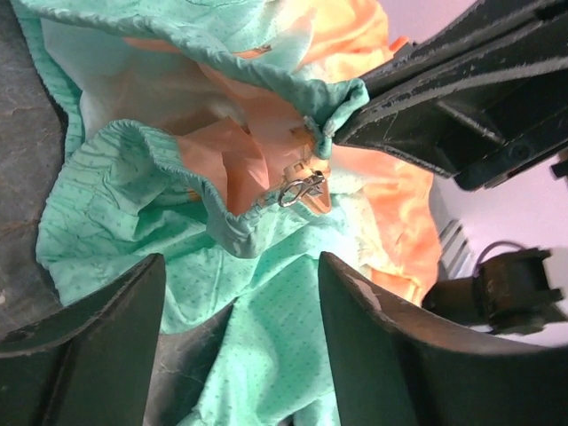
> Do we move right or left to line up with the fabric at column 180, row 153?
left
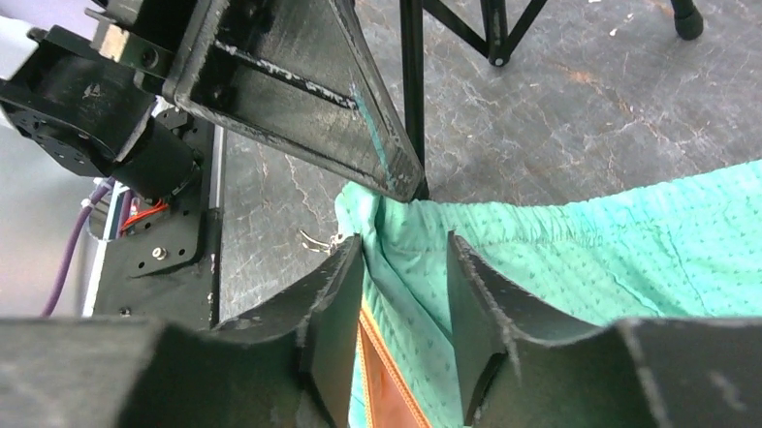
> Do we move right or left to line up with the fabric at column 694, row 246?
right
